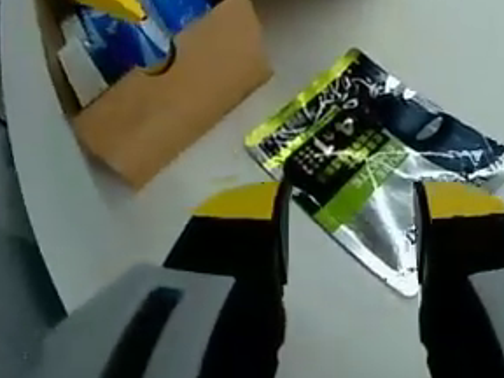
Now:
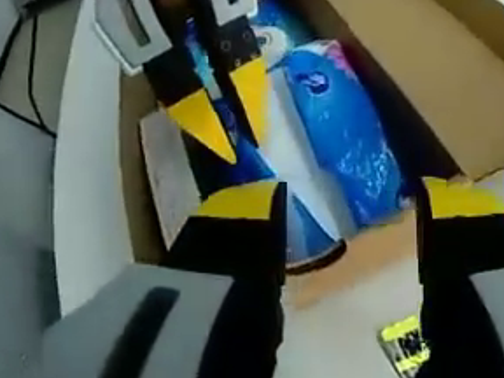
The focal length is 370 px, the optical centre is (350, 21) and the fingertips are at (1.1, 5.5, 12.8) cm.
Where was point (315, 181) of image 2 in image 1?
[164, 32]
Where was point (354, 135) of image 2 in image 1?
[186, 3]
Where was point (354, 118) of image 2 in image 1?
out of view
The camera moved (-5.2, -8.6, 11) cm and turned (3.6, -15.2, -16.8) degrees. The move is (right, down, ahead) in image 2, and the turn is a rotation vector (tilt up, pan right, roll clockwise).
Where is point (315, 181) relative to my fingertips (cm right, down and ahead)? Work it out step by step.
In image 1: (164, 32)
Lens distortion: too large to triangulate
Depth ~ 17.7 cm
Right of the camera ~ -1.8 cm
Down from the camera ~ 8.3 cm
From the fingertips = (right, down, depth) - fingertips = (-1.8, 8.3, 17.7) - (1.1, 5.5, 12.8) = (-2.9, 2.8, 4.9) cm
Between the fingers? no
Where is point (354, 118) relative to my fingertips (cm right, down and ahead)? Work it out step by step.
In image 1: out of view, so can't triangulate
Depth ~ 19.9 cm
Right of the camera ~ 0.2 cm
Down from the camera ~ 5.4 cm
From the fingertips = (right, down, depth) - fingertips = (0.2, 5.4, 19.9) - (1.1, 5.5, 12.8) = (-0.9, -0.1, 7.1) cm
Between the fingers? no
